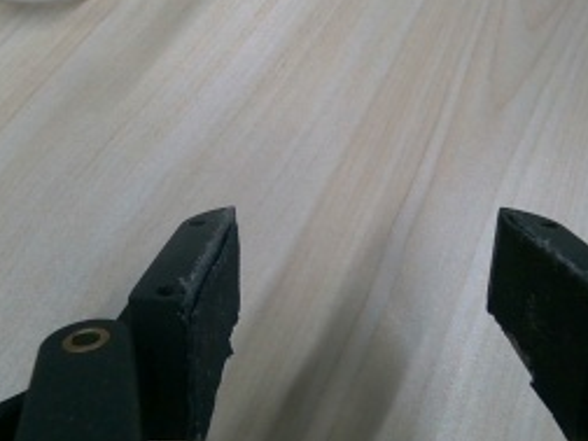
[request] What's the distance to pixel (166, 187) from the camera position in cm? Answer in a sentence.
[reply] From the lens, pixel (166, 187) is about 13.8 centimeters away.
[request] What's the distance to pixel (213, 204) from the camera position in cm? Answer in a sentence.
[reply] From the lens, pixel (213, 204) is about 13.8 centimeters away.
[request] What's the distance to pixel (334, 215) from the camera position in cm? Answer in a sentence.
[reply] From the lens, pixel (334, 215) is about 14.1 centimeters away.
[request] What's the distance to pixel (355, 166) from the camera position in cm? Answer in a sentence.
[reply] From the lens, pixel (355, 166) is about 14.7 centimeters away.
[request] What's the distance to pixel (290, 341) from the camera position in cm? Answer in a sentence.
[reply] From the lens, pixel (290, 341) is about 12.7 centimeters away.
